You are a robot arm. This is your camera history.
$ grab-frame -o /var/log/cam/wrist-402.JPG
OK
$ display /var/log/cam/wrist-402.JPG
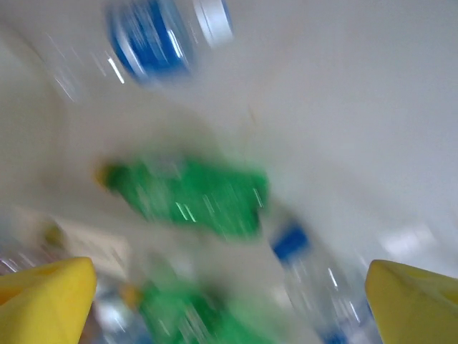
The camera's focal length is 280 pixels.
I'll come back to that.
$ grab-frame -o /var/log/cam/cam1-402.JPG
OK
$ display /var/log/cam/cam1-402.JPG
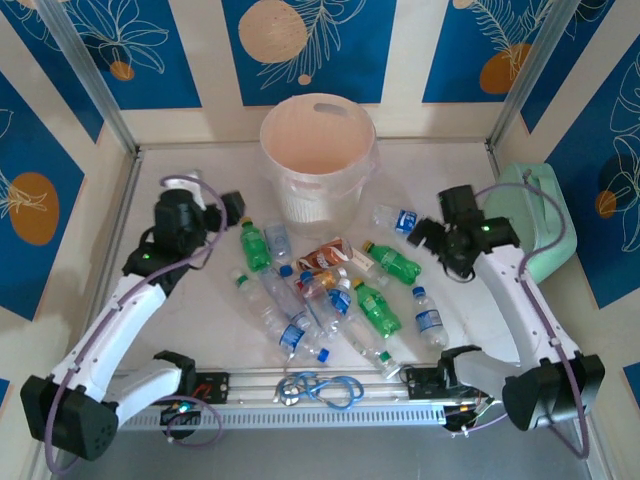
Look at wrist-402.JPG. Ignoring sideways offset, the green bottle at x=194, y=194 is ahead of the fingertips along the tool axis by 11.5 cm.
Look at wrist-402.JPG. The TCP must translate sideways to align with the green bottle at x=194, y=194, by 2.8 cm to the left.
